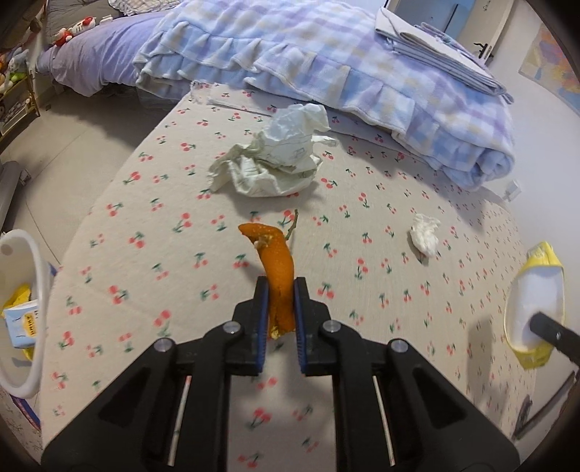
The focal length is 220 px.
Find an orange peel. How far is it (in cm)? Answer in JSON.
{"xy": [268, 240], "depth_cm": 12.2}
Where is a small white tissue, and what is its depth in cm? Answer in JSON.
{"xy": [278, 163], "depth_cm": 17.0}
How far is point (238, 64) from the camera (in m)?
0.238
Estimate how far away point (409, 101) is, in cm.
20.5
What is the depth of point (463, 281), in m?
0.201
